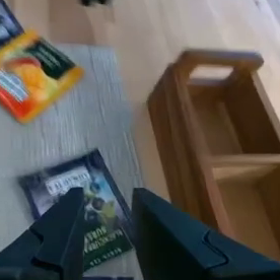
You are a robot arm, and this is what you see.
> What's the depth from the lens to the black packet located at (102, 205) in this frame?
roughly 23.1 centimeters
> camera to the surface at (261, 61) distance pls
roughly 27.8 centimeters
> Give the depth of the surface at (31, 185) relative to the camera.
roughly 22.0 centimeters
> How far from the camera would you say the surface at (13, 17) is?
roughly 28.8 centimeters
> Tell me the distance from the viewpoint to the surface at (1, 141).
roughly 22.8 centimeters
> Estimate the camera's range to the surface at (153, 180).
roughly 25.9 centimeters
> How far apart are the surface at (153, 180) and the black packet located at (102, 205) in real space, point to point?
roughly 4.8 centimeters
